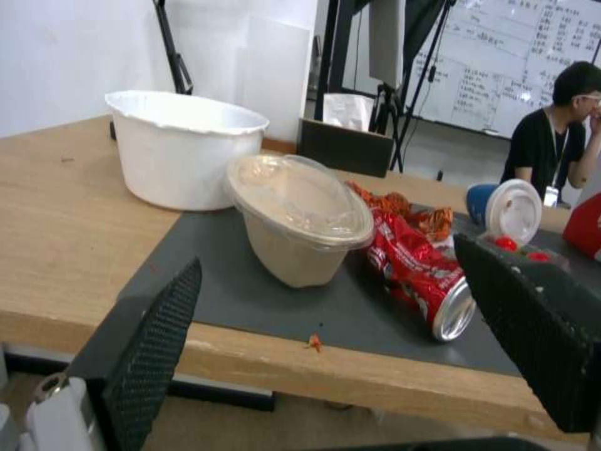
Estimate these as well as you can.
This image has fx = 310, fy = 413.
Q: Determine whether the bowl @ <300, 218> is narrower than 7 centimeters.
a. Yes
b. No
A: b
Q: camera to the bowl @ <300, 218> distance pls
a. 26.8 centimeters
b. 43.1 centimeters
A: a
